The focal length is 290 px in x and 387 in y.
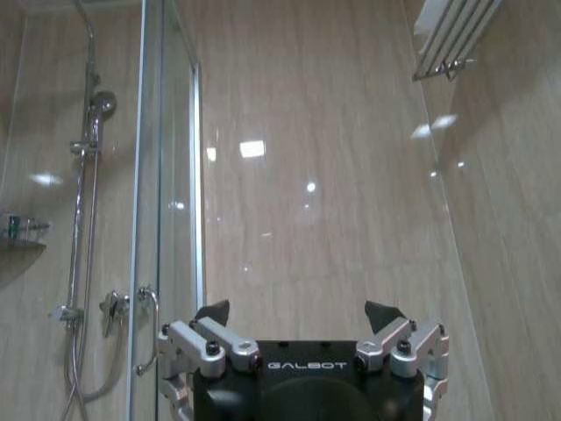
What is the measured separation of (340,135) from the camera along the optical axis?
133.4 centimetres

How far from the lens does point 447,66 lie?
1.07 metres

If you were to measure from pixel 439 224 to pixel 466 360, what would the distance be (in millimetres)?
417

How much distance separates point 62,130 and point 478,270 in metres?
1.85

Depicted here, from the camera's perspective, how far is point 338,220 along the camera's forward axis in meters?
1.24

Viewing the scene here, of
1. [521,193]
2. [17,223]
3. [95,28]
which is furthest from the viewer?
[95,28]

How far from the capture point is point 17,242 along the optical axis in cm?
114.4

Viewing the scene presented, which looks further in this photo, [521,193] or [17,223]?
[17,223]

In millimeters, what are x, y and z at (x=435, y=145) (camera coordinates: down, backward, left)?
(-238, -1320, -703)

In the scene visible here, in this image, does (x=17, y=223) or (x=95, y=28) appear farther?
(x=95, y=28)

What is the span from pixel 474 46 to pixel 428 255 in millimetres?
620

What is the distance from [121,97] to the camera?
4.457ft

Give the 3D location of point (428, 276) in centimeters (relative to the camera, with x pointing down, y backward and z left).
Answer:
(19.9, -118.7, -60.3)

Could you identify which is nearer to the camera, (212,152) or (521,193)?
(521,193)

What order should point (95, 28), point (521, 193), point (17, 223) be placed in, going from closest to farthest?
1. point (521, 193)
2. point (17, 223)
3. point (95, 28)

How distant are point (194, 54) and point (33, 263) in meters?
0.96

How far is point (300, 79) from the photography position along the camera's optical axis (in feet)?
4.60

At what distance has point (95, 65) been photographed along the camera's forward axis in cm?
139.8

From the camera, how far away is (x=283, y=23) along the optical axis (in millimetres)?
1482

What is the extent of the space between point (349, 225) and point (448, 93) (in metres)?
0.59

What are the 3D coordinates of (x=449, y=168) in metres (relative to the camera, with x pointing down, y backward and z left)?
(-0.145, -1.232, -0.717)

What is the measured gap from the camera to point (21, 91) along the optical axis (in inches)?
53.23

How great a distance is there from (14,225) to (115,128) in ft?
1.59
